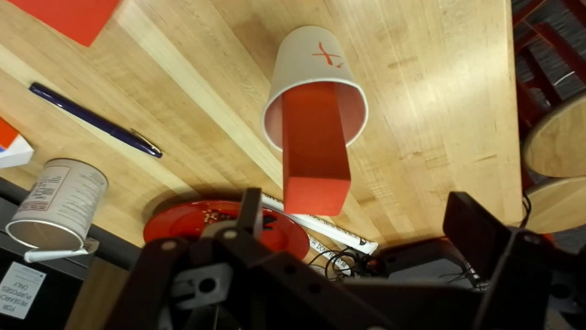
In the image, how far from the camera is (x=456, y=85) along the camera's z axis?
0.330 meters

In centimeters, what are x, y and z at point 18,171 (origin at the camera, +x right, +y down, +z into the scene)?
(-35.6, 0.9, 43.5)

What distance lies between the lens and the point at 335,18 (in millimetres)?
278

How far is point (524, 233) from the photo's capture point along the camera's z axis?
0.118m

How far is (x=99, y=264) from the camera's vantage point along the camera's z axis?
9.417 ft

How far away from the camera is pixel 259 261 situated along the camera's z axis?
9.4cm

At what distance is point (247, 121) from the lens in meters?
0.364

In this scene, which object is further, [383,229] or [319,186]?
[383,229]

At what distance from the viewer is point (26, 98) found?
340 millimetres

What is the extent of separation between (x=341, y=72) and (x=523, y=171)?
1.051 metres

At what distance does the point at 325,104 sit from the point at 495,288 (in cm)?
16.3

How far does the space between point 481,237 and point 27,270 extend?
302.9 centimetres

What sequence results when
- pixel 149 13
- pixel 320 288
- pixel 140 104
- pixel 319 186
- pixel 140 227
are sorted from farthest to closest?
pixel 140 227 → pixel 140 104 → pixel 149 13 → pixel 319 186 → pixel 320 288

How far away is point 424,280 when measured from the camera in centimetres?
58.3

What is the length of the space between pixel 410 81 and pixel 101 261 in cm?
325.4

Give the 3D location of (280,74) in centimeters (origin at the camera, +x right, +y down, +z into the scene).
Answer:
(-0.9, -6.6, 24.4)

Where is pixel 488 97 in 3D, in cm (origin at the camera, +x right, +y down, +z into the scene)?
(19.9, -6.8, 34.3)

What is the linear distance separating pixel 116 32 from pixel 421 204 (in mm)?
434

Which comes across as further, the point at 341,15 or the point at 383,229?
the point at 383,229

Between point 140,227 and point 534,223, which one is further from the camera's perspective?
point 534,223

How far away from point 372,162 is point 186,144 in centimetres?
22.6

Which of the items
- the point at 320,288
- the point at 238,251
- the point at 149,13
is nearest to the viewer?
the point at 320,288

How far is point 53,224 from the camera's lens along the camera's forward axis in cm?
36.6
